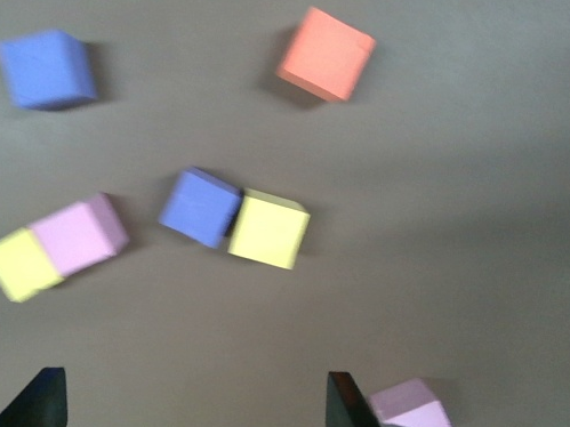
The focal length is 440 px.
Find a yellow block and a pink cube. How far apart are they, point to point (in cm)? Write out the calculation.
Yellow block: pixel (271, 226), depth ≈ 43.4 cm
Pink cube: pixel (80, 235), depth ≈ 44.2 cm
Difference across the image ≈ 19.0 cm
Depth difference = 44.2 - 43.4 = 0.8 cm
Straight-line distance = √(difference across the image² + depth difference²) = √(19.0² + 0.8²) = 19.0 cm
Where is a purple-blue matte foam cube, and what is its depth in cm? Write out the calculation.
Location: (202, 207)
Edge pixels: (172, 193), (231, 221)
Apparent size = √((231 - 172)² + (221 - 193)²) = 65 px
Real size ≈ 6.4 cm
Distance from the camera = focal length × real size / apparent size = 440 × 6.4 / 65 = 43.3 cm
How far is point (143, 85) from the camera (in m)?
0.467
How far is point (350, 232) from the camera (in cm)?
49.9
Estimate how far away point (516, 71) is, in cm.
45.8
